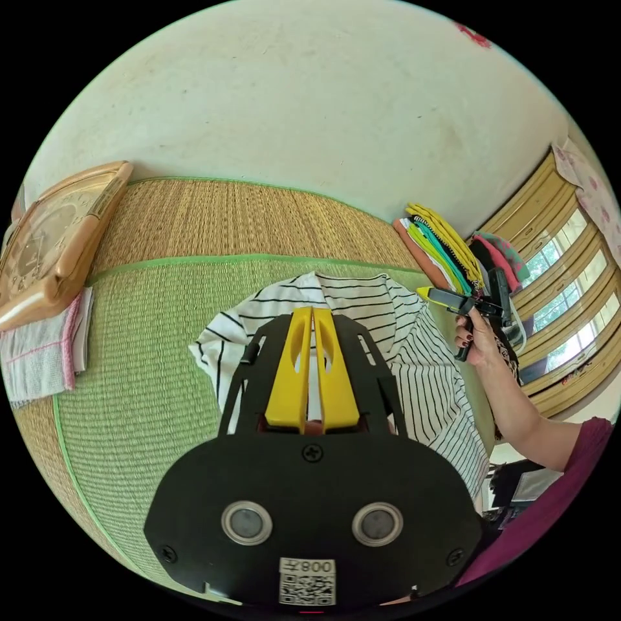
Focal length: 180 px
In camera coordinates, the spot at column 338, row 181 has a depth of 51.3 centimeters.
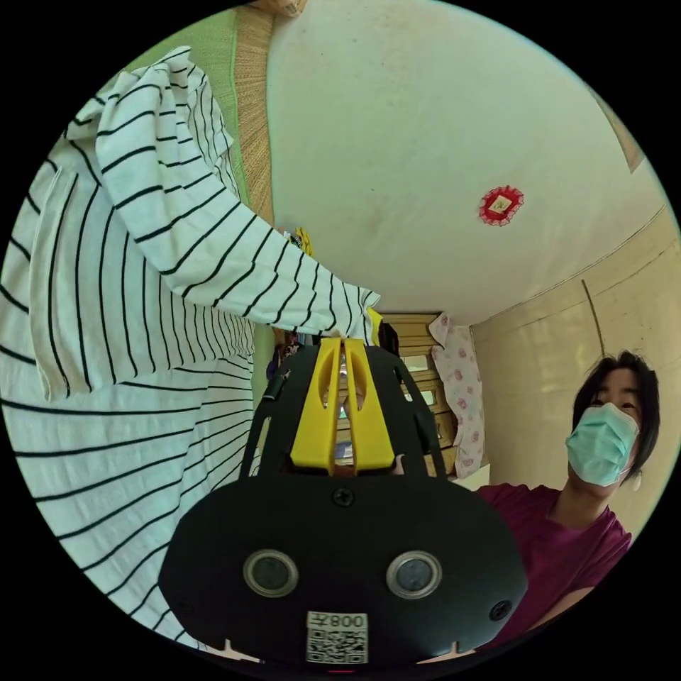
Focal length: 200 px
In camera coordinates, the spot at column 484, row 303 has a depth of 202.9 centimeters.
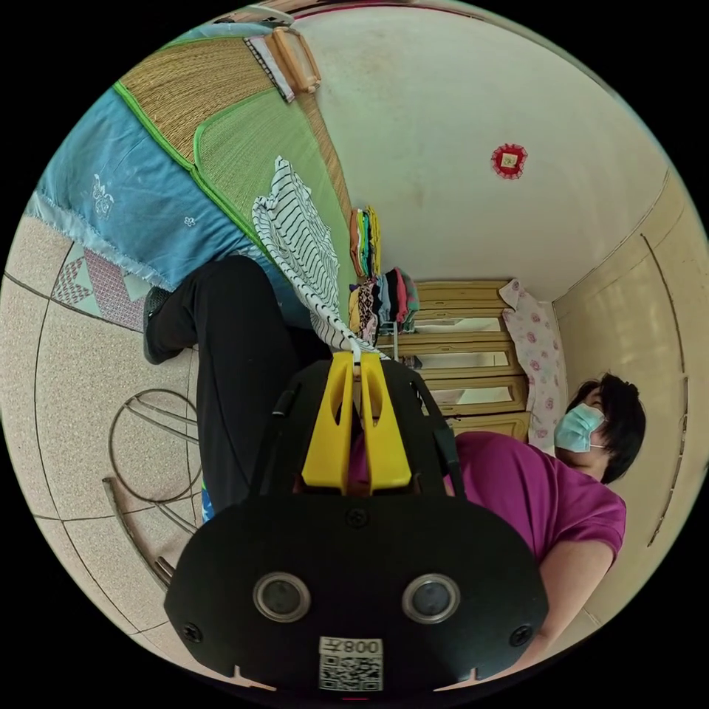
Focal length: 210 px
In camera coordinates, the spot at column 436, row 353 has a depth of 212.2 centimeters.
